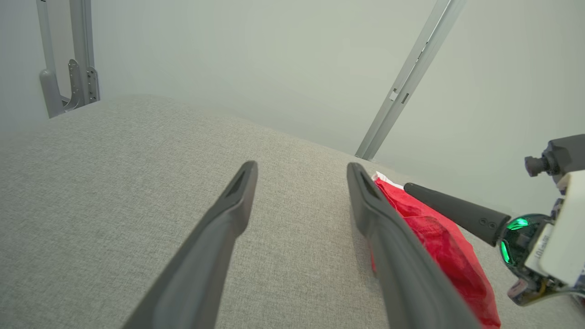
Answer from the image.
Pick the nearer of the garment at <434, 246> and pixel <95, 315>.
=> pixel <95, 315>
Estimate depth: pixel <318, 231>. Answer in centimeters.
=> approx. 26.9 cm
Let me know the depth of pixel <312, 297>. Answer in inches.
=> approx. 8.1 in
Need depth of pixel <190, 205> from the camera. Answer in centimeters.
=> approx. 24.5 cm
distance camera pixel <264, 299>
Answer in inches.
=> approx. 7.6 in
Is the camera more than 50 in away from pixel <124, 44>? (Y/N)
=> N
